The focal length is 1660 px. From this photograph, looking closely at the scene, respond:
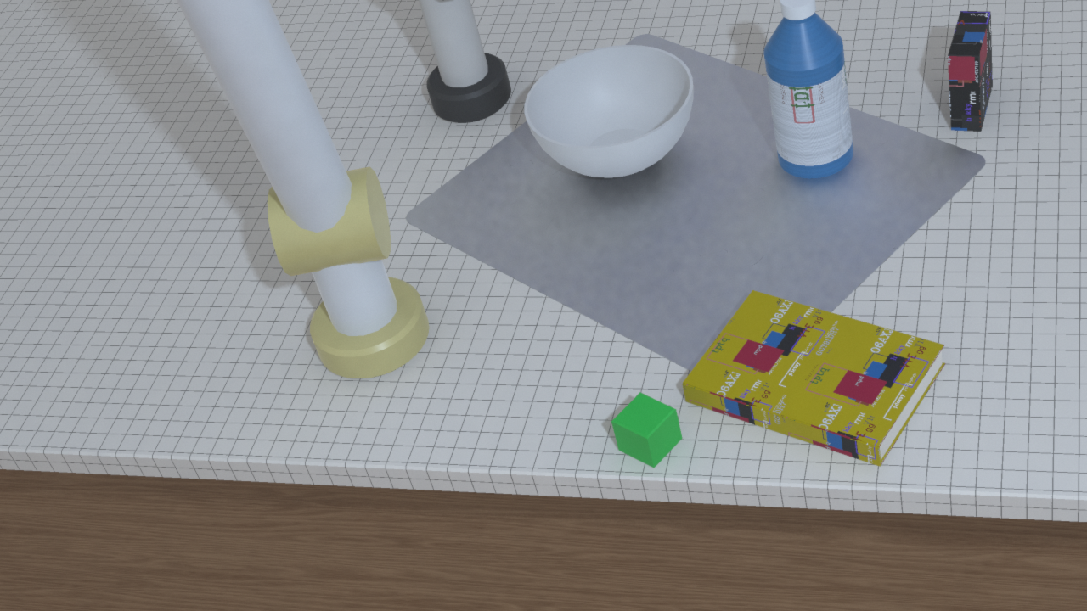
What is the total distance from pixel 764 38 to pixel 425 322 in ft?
1.64

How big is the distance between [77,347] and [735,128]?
66.1cm

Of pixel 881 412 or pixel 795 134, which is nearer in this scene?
pixel 881 412

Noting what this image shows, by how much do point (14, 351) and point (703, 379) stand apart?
67.7 cm

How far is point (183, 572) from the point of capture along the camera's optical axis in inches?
86.22

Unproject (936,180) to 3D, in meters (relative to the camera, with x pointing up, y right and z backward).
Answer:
(0.113, 0.353, -1.496)

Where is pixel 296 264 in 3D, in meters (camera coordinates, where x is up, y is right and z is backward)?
(0.034, -0.204, -1.380)

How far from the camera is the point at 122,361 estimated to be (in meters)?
1.54

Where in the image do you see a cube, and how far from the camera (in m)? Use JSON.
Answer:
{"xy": [647, 429], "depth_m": 1.295}

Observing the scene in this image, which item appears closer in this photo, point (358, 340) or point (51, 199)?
point (358, 340)

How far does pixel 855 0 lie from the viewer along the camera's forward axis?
1.73 m

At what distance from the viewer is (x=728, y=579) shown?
2.00 meters

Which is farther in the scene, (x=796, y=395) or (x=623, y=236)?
(x=623, y=236)

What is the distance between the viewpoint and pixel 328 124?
5.772 feet

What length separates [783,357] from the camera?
1342 millimetres

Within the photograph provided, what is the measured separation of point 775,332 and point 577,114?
384 mm

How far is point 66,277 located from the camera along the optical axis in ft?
5.43

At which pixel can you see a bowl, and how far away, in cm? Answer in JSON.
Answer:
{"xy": [611, 109], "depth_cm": 165.0}

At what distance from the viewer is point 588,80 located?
1.65m
